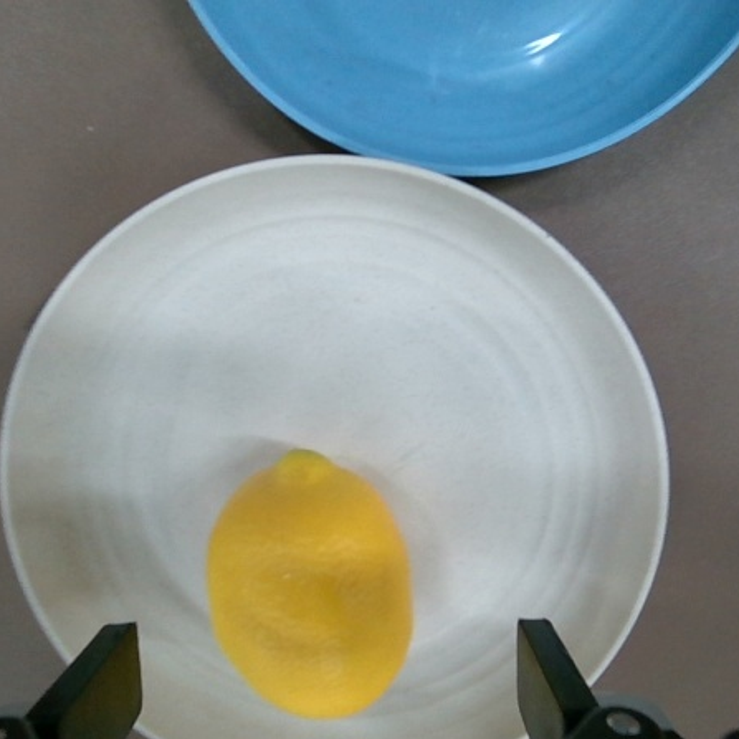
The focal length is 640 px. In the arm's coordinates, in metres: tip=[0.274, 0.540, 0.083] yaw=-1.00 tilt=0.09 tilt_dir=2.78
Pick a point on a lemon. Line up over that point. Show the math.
Lemon: pixel (306, 562)
Where the gripper would land: (340, 584)
Offset right in the image: about -0.010 m
Offset up in the image: about 0.006 m
Image right, in the arm's axes = (cos(yaw), sin(yaw)) = (cos(-1.00), sin(-1.00)) = (0.540, -0.841)
Image up, in the arm's axes = (-sin(yaw), cos(yaw)) = (0.841, 0.540)
Move = offset right * image right + offset up * image up = -0.010 * (0.540, -0.841) + 0.006 * (0.841, 0.540) = (0.000, 0.012) m
New position = tip + move = (0.274, 0.540) + (0.000, 0.012) = (0.274, 0.552) m
Length of the move = sqrt(0.000^2 + 0.012^2) = 0.012 m
Lined up already (within 0.02 m)? 0.012 < 0.02, so yes
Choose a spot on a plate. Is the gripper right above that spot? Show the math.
Plate: pixel (357, 309)
Where the gripper would land: (340, 584)
Offset right in the image: about 0.003 m
Offset up in the image: about 0.079 m
Image right, in the arm's axes = (cos(yaw), sin(yaw)) = (cos(-1.00), sin(-1.00)) = (0.540, -0.841)
Image up, in the arm's axes = (-sin(yaw), cos(yaw)) = (0.841, 0.540)
Move = offset right * image right + offset up * image up = 0.003 * (0.540, -0.841) + 0.079 * (0.841, 0.540) = (0.068, 0.040) m
New position = tip + move = (0.274, 0.540) + (0.068, 0.040) = (0.342, 0.580) m
Length of the move = sqrt(0.068^2 + 0.040^2) = 0.079 m
Lined up (within 0.02 m)? 0.079 >= 0.02, so no
